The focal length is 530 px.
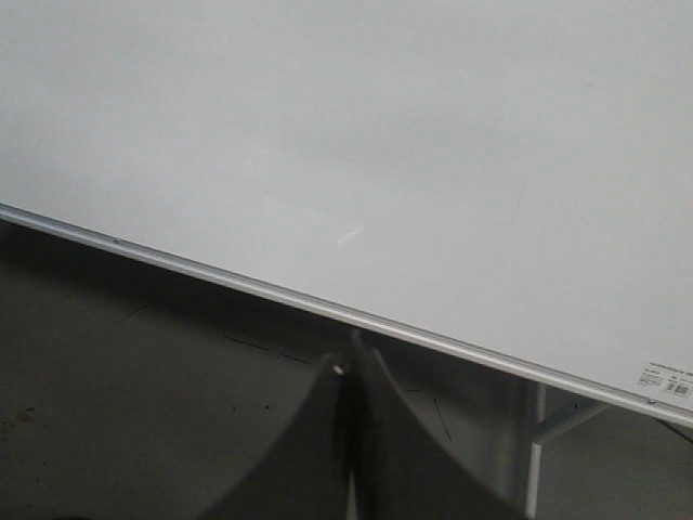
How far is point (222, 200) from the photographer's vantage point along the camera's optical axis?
1.578 feet

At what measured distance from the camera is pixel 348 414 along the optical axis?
8.7 cm

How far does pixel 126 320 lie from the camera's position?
1208 mm

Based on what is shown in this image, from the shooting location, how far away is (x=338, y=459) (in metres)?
0.07

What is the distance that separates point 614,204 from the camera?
41.2cm

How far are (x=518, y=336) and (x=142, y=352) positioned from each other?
92.4 centimetres

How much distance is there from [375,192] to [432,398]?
0.83 metres

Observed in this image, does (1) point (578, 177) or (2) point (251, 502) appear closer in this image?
(2) point (251, 502)

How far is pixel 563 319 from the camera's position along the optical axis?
463 millimetres

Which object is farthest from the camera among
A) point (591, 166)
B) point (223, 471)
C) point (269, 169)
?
point (223, 471)

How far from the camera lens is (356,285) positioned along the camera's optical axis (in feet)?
1.61

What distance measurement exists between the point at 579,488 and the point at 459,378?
308 mm

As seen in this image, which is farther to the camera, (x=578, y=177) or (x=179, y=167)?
(x=179, y=167)

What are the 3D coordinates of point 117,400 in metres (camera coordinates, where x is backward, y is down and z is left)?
(-1.110, 0.315, 0.466)

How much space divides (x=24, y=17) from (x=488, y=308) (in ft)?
1.52

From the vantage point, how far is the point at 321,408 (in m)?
0.09

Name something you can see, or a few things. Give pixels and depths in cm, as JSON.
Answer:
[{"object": "dark floor", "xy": [120, 379], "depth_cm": 113.5}]

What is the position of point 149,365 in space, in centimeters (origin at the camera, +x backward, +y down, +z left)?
(-115.6, 25.4, 41.7)
